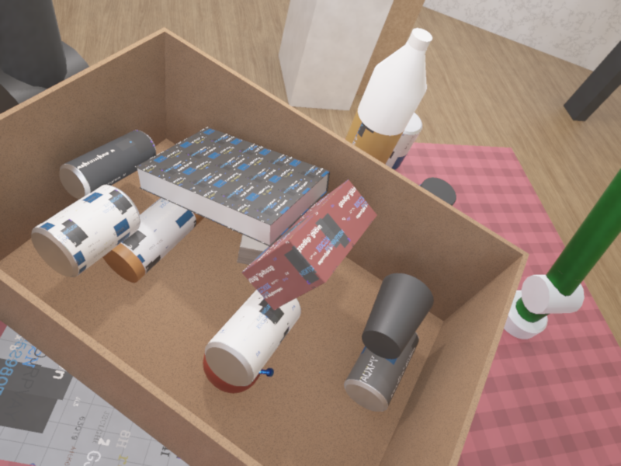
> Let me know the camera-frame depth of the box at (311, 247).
Roughly 50 centimeters from the viewpoint.
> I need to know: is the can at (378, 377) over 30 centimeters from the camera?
Yes.
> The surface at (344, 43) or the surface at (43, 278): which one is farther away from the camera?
the surface at (344, 43)
